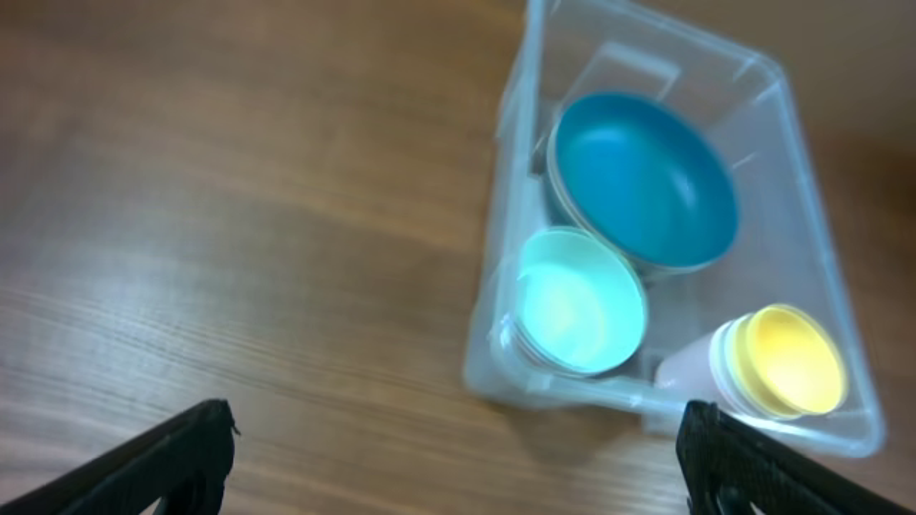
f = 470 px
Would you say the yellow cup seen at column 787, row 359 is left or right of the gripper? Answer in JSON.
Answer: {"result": "right"}
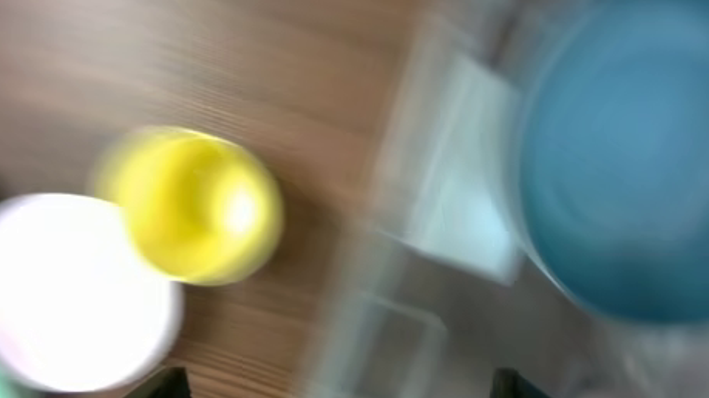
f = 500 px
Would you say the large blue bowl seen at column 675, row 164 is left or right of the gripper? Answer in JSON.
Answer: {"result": "right"}
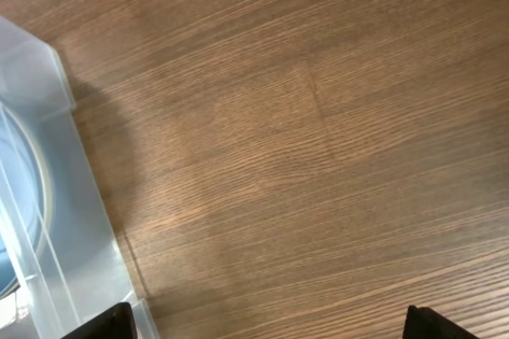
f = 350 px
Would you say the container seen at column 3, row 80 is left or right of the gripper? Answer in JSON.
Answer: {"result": "left"}
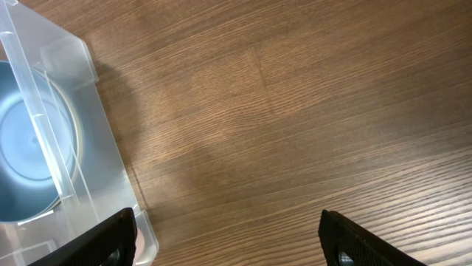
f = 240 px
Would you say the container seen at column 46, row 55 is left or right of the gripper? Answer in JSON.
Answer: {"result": "left"}
